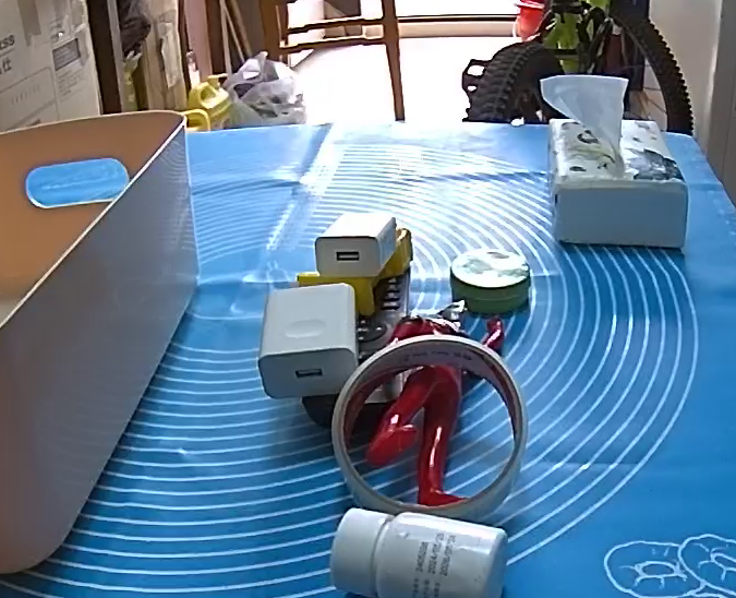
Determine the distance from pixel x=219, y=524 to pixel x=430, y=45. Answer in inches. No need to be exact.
Roughly 115in in a straight line.
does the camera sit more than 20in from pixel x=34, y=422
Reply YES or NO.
NO.
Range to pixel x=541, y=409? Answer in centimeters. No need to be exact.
I'd say 40cm.
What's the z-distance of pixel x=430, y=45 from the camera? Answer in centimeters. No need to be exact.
Close to 305cm.
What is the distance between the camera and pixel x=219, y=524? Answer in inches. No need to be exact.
That's 14in.
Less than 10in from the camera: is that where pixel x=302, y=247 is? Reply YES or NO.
NO.
